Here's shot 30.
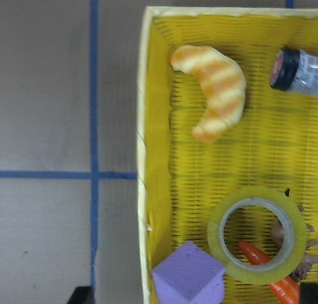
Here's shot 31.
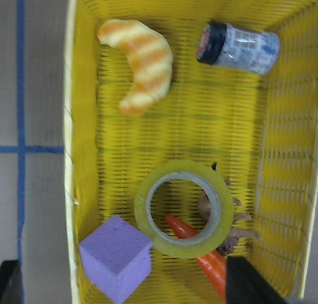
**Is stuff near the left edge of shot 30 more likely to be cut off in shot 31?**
yes

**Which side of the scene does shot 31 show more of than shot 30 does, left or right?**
right

